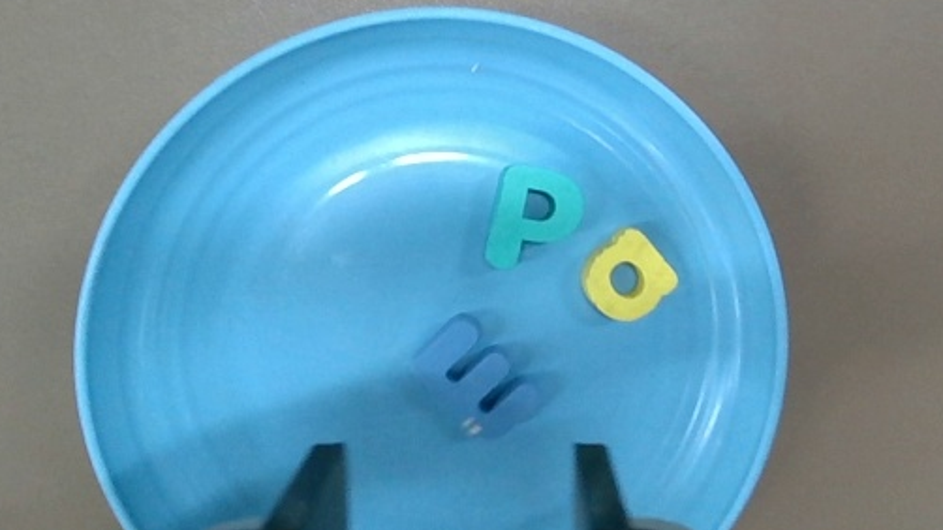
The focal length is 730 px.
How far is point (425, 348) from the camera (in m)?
0.219
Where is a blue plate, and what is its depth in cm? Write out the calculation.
Pixel: (292, 239)
Endpoints: (77, 328), (786, 328)
Span in pixels = 786 - 77 = 709 px
Actual span ~ 19.5 cm
Depth = focal length * actual span / span in pixels = 730 * 19.5 / 709 = 20.1 cm
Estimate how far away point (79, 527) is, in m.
0.225
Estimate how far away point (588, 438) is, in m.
0.229
